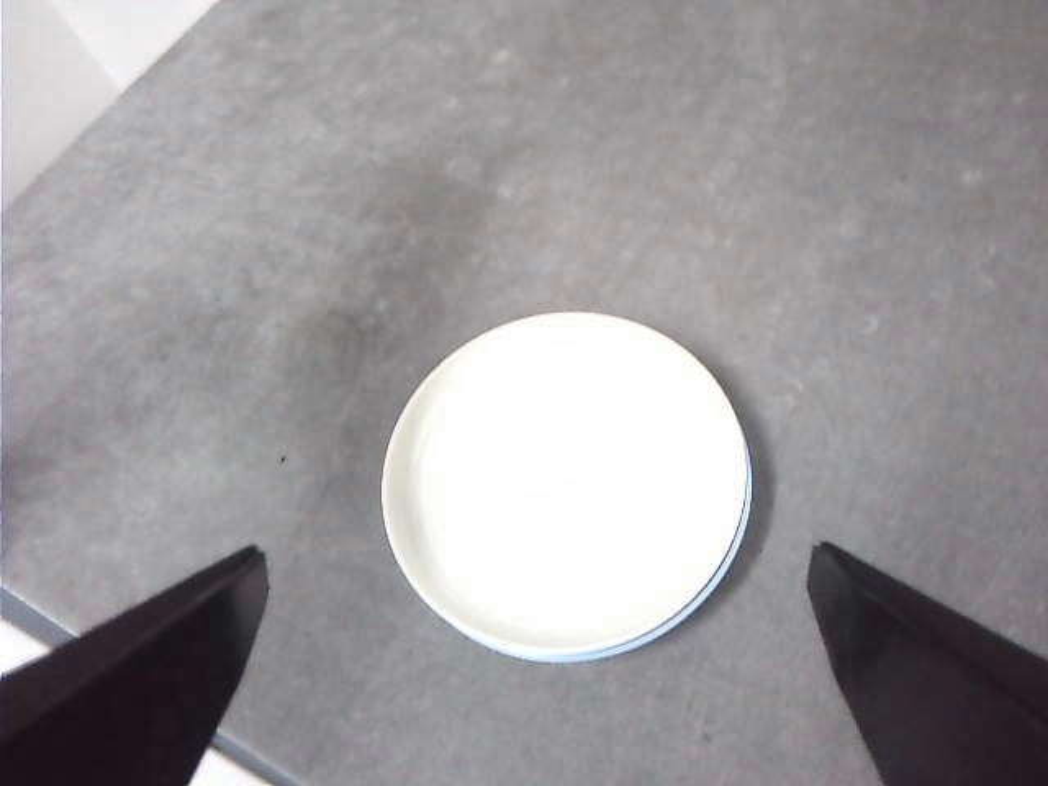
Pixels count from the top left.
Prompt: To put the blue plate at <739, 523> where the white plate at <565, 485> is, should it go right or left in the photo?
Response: left

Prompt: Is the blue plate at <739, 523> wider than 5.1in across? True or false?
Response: true

